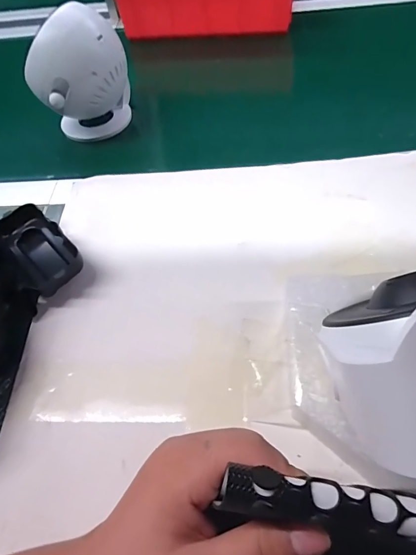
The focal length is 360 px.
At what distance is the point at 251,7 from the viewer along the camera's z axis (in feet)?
1.785

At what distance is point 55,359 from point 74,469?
8.2 cm

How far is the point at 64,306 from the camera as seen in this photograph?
12.25 inches

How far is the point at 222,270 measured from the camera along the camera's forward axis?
1.064ft

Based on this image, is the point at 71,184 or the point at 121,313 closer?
the point at 121,313

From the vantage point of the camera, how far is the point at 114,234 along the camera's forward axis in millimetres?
358

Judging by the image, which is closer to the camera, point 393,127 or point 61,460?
point 61,460

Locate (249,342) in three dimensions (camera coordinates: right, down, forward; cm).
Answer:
(3.2, 5.1, 27.6)

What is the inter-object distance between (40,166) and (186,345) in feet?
4.751

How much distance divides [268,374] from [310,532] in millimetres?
122

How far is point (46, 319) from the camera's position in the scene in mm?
307

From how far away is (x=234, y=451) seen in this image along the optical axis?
5.89 inches

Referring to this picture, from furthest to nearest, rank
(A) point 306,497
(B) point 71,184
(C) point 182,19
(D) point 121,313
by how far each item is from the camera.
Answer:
(C) point 182,19 > (B) point 71,184 > (D) point 121,313 > (A) point 306,497

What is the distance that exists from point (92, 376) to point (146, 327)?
5.7 cm

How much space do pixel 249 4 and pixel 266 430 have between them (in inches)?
23.51

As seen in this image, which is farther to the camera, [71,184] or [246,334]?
[71,184]

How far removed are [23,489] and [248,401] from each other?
0.538 feet

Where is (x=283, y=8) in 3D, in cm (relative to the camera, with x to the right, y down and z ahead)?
(11.4, -40.9, 54.4)

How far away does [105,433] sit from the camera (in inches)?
10.49

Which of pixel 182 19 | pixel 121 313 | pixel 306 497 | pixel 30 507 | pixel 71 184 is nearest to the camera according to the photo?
pixel 306 497

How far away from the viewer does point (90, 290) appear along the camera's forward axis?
12.70 inches

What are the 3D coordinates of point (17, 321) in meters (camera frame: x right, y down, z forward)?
(-0.159, 0.037, 0.297)

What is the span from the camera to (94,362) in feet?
0.947
